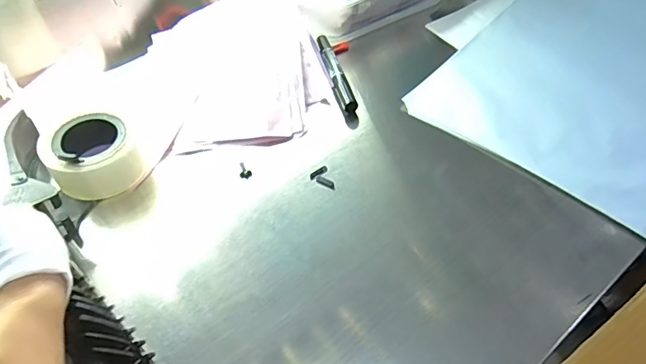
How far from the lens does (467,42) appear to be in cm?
66.7

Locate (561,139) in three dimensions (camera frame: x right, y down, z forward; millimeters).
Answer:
(275, -49, 543)

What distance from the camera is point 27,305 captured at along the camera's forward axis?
0.263 m

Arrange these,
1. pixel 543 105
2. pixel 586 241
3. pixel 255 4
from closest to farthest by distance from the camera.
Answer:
pixel 586 241, pixel 543 105, pixel 255 4

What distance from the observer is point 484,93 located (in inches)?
23.37

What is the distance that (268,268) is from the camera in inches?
17.45

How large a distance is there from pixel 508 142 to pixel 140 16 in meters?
0.516

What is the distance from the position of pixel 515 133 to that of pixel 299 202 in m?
0.271

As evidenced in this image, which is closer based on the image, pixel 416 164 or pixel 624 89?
pixel 416 164

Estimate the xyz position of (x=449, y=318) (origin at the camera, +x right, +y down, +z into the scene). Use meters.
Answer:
(0.114, 0.122, 0.422)

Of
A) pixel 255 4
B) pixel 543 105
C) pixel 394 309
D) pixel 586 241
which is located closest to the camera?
pixel 394 309

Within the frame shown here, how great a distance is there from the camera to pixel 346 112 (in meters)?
0.588

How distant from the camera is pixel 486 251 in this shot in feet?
1.525

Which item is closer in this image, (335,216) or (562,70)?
(335,216)

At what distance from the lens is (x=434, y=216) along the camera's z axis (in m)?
0.482

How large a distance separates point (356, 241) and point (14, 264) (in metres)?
0.282

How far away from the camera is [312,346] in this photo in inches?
15.88

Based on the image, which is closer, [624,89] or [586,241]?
[586,241]

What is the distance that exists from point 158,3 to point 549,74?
0.541 m

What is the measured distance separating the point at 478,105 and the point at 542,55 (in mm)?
130

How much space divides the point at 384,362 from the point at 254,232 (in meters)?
0.175

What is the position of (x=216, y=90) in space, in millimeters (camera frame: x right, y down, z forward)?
(-130, -111, 571)

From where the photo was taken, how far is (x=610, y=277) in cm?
44.8
